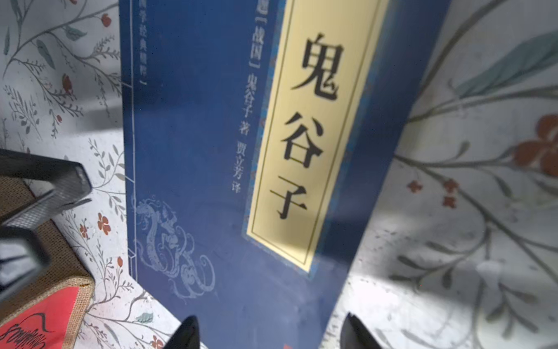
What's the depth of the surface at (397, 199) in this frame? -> 9.8 cm
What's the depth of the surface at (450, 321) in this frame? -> 10.0 cm
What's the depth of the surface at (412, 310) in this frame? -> 10.6 cm
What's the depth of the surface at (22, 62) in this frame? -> 20.1 cm
